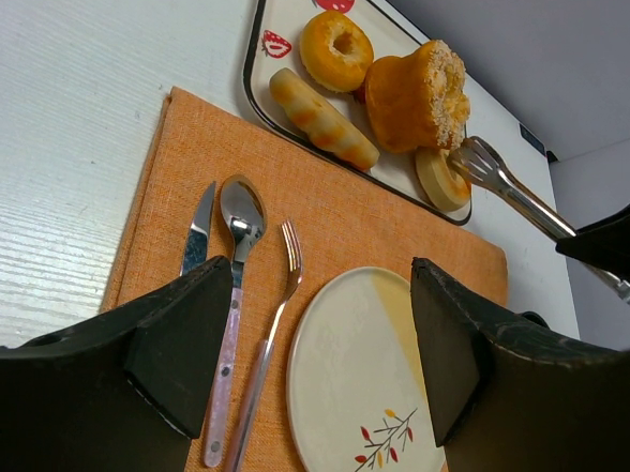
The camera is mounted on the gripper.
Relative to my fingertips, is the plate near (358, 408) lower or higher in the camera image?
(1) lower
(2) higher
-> (1) lower
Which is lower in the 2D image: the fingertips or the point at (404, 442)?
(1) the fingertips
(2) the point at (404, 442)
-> (2) the point at (404, 442)
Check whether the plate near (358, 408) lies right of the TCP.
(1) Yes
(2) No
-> (1) Yes
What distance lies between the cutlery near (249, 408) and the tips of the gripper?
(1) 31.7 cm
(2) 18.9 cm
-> (2) 18.9 cm
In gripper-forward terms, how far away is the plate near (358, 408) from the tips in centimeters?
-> 1.8 cm
